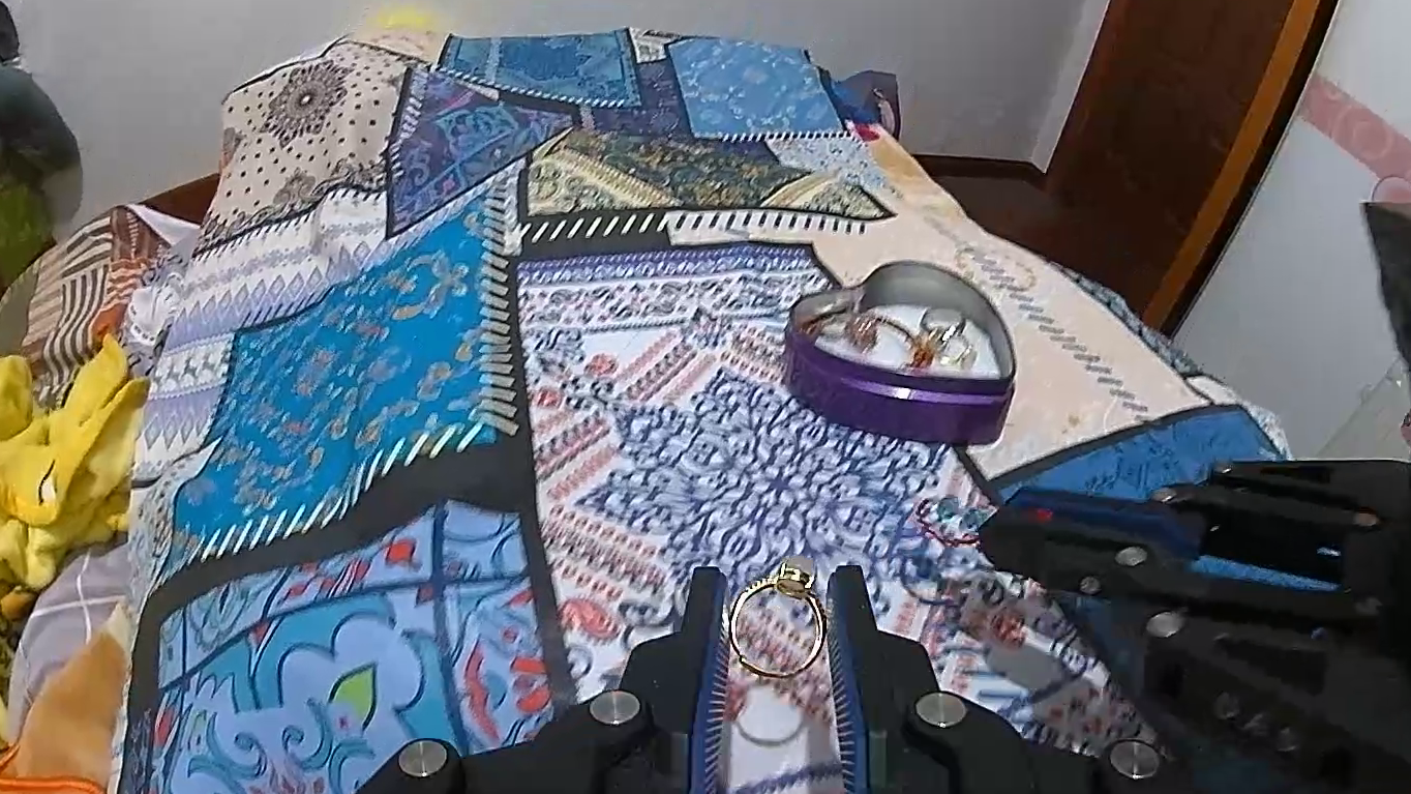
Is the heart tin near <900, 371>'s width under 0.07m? no
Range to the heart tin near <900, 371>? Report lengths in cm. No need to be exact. 24cm
